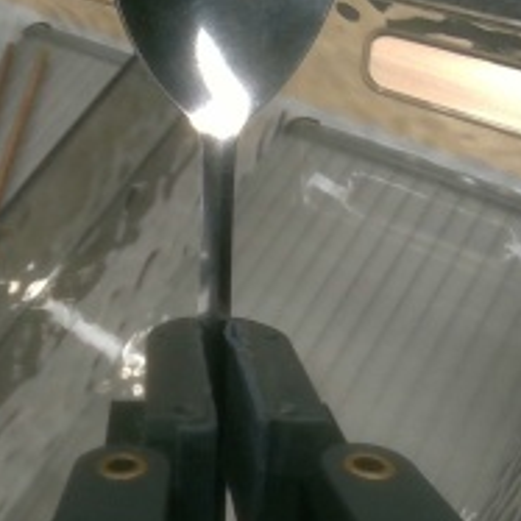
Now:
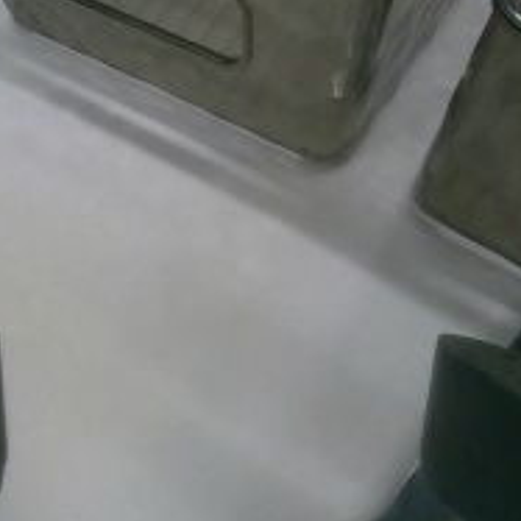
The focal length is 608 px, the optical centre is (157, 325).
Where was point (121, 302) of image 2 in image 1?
out of view
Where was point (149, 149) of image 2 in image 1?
out of view
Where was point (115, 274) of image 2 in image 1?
out of view
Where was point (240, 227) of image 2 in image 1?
out of view
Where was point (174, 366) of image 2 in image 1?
out of view
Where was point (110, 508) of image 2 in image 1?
out of view
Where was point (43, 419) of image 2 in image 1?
out of view
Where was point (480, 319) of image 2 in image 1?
out of view
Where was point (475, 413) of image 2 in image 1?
on the gripper
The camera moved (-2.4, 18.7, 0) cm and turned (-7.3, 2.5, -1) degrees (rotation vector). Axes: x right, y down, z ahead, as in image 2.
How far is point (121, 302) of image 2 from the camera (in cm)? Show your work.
In image 1: out of view, so can't triangulate
Depth by eye ~ 19.9 cm
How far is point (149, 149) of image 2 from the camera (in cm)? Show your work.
In image 1: out of view, so can't triangulate
Depth by eye ~ 21.7 cm
